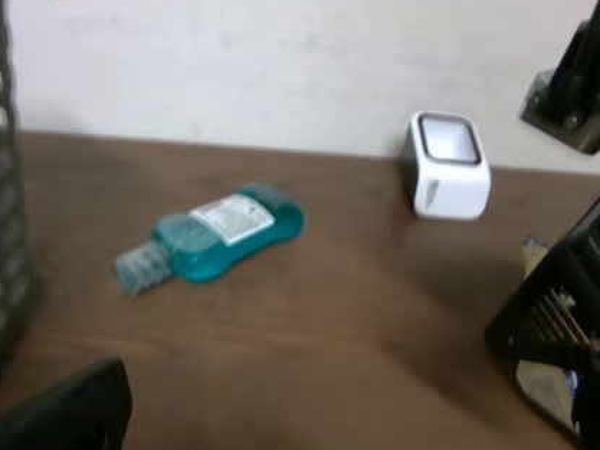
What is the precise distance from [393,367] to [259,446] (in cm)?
11.7

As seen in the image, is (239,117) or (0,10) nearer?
(0,10)

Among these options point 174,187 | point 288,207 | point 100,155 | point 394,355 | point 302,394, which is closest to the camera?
point 302,394

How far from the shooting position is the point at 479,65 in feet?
1.94

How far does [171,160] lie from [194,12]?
0.17 meters

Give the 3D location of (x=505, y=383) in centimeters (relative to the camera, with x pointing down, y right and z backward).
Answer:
(12.5, 16.2, -35.1)

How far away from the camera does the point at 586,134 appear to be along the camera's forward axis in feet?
0.65

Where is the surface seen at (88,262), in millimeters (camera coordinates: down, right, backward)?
(32, -182, -427)

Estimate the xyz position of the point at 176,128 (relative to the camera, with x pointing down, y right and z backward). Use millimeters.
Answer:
(-126, -159, -630)

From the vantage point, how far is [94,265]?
0.42 m

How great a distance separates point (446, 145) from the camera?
0.54 m

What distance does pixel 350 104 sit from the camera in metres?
0.62

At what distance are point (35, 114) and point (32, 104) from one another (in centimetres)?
1.3

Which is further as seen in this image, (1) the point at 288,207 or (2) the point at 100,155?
(2) the point at 100,155

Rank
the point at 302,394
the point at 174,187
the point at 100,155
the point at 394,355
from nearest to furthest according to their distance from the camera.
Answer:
the point at 302,394 → the point at 394,355 → the point at 174,187 → the point at 100,155

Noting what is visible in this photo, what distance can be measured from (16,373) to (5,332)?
0.04 meters

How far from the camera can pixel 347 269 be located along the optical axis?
45.1cm

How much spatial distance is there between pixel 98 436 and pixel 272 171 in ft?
1.69

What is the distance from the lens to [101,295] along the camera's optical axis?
0.40 metres

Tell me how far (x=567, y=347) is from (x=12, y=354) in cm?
34.7

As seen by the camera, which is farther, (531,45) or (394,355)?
(531,45)

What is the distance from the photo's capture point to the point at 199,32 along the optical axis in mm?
560

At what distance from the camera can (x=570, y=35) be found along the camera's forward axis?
0.57 metres
